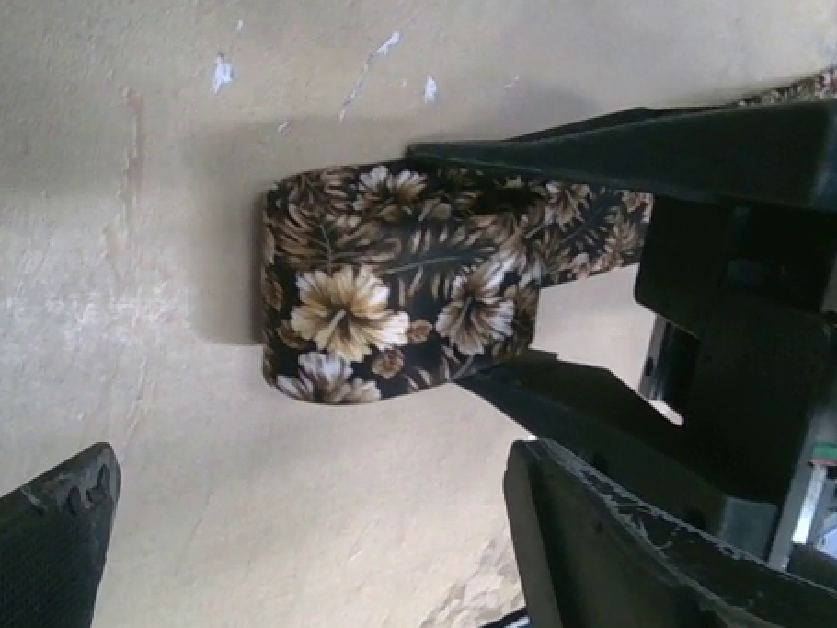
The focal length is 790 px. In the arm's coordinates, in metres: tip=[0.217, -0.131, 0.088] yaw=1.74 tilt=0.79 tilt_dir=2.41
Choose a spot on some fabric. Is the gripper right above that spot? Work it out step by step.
Fabric: pixel (418, 251)
Going straight down, the gripper lands at: (146, 332)
Offset right in the picture ≈ 0.056 m
Offset up in the picture ≈ 0.022 m
Picture right, in the arm's axes = (cos(yaw), sin(yaw)) = (cos(1.74), sin(1.74)) = (-0.168, 0.986)
Picture up, in the arm's axes = (-sin(yaw), cos(yaw)) = (-0.986, -0.168)
Move = offset right × picture right + offset up × picture up = 0.056 × (-0.168, 0.986) + 0.022 × (-0.986, -0.168) = (-0.031, 0.052) m
Goal = tip + move = (0.217, -0.131) + (-0.031, 0.052) = (0.186, -0.079) m
Length of the move = √((-0.031)² + 0.052²) = 0.061 m
Lined up (within 0.02 m)? 0.061 ≥ 0.02, so no
